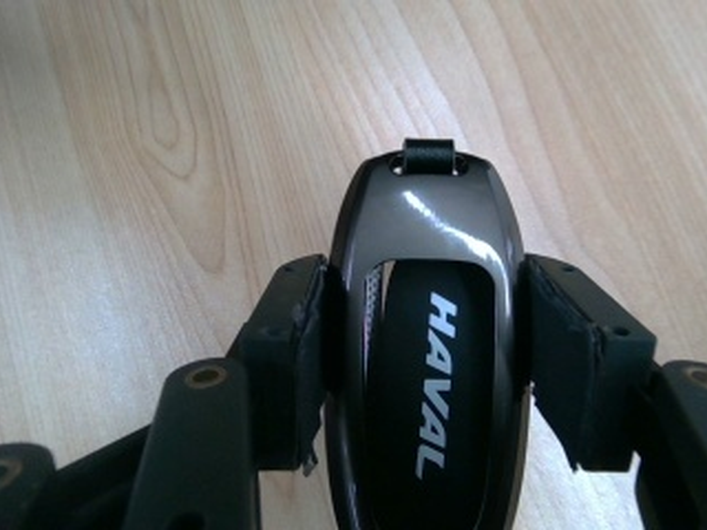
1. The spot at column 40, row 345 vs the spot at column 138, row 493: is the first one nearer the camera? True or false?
False.
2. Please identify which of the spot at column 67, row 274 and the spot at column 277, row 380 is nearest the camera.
spot at column 277, row 380
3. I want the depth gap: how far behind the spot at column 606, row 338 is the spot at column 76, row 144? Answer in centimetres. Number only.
12.2
